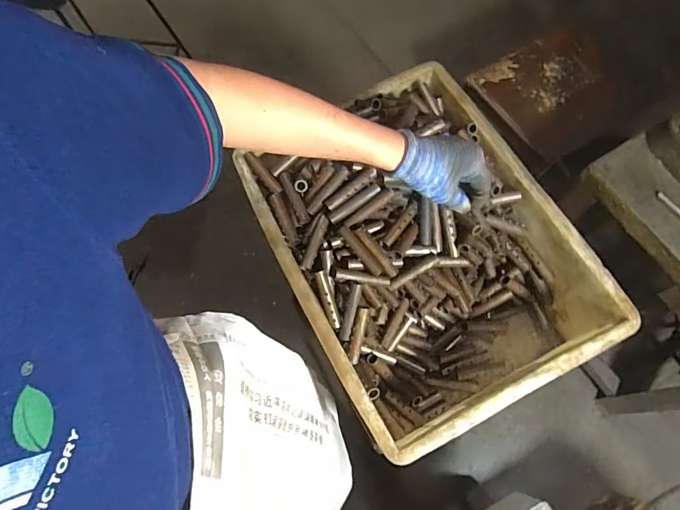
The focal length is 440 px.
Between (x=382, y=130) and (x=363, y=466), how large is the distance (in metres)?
1.089

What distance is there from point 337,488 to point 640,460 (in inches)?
41.90

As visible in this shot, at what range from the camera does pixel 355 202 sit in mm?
573

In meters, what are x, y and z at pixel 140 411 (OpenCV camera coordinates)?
(-0.099, 0.078, 0.218)

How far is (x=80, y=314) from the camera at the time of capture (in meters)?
0.180

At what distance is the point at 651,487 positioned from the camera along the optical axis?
3.853ft

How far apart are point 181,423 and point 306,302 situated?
0.273 meters

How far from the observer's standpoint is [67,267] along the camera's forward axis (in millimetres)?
175

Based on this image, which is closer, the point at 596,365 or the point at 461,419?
the point at 461,419

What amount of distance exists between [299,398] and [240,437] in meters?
0.143

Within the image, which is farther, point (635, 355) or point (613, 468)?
point (635, 355)

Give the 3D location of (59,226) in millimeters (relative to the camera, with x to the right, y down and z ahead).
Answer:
(-110, -11, 171)

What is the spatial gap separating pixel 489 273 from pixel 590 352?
0.170 m

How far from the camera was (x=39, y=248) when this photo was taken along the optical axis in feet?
0.528

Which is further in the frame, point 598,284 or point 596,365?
point 596,365

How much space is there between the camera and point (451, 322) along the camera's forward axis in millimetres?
653

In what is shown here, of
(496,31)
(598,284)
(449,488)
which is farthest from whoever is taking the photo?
(496,31)

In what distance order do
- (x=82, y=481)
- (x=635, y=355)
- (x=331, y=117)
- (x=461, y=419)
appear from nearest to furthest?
(x=82, y=481) < (x=331, y=117) < (x=461, y=419) < (x=635, y=355)

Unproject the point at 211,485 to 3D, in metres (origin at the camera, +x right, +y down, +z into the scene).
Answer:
(-0.087, 0.156, 0.296)

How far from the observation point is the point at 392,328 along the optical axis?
1.941 feet

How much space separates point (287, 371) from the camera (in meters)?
0.491

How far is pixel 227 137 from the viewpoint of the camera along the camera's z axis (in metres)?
0.386

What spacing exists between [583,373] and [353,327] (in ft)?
3.278
